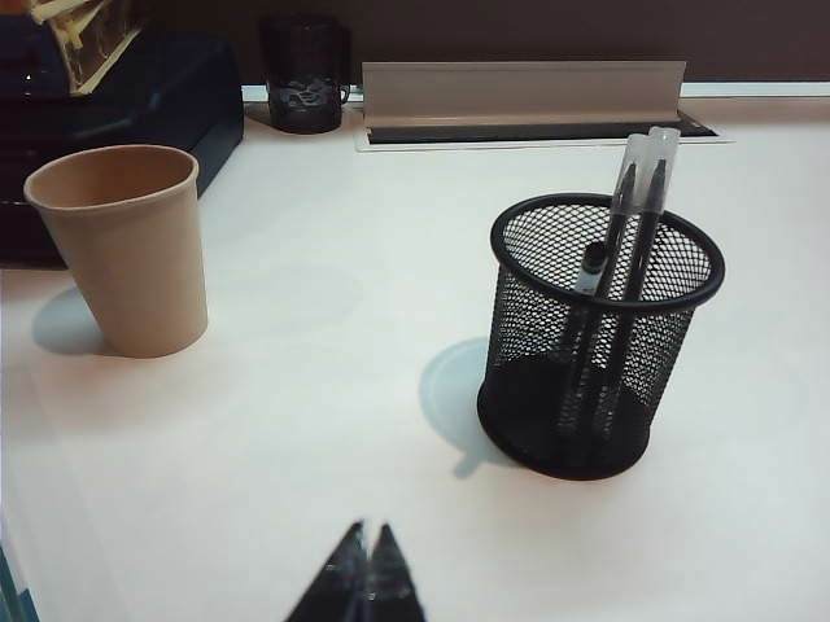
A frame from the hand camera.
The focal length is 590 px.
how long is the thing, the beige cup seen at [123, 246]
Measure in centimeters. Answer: It comes to about 10.8 cm.
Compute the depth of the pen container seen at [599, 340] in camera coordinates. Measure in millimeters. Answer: Maybe 217 mm.
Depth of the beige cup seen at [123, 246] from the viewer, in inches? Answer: Its depth is about 10.7 in.
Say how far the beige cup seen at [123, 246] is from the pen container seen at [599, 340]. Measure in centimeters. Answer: Best guess: 21.3 cm.
